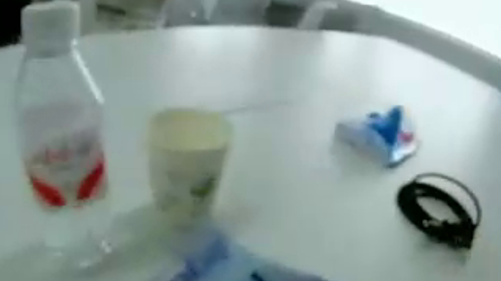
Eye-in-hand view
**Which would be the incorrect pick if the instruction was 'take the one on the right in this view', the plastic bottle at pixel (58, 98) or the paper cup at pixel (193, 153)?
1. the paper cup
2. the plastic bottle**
2. the plastic bottle

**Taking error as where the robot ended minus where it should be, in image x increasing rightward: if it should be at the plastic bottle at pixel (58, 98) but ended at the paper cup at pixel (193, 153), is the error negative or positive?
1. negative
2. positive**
2. positive

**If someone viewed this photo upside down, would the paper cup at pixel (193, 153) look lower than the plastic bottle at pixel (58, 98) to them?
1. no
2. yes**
1. no

